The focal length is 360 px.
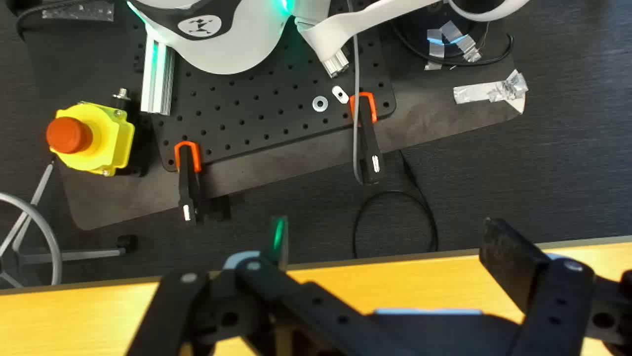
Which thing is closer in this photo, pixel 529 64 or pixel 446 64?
pixel 446 64

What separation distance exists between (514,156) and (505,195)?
144 mm

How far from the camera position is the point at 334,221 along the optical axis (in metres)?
1.36

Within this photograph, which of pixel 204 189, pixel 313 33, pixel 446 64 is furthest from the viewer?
pixel 204 189

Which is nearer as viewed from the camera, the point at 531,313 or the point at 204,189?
the point at 531,313

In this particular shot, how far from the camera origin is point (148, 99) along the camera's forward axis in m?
0.44

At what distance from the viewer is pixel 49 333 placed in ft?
1.30

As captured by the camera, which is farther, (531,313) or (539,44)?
(539,44)

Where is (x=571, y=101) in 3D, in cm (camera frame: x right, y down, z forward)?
(91.7, -28.4, 130.9)

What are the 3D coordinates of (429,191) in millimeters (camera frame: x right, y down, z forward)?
(419, 40, 1352)

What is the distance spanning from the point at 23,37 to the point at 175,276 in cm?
57.4

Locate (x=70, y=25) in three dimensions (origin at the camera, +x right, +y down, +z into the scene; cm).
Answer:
(-33.2, -20.8, 48.7)

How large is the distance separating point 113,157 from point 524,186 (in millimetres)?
1353

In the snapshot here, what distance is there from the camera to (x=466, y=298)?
361 mm

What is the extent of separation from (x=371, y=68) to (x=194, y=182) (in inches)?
10.19

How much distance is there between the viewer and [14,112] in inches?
57.44

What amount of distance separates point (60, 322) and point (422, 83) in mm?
497

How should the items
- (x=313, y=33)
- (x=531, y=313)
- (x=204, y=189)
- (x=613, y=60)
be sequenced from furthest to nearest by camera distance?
(x=613, y=60), (x=204, y=189), (x=313, y=33), (x=531, y=313)

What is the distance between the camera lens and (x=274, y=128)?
45.3 cm

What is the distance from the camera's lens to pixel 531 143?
52.16 inches

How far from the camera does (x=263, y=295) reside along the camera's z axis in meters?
0.10

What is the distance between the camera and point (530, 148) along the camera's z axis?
52.18 inches
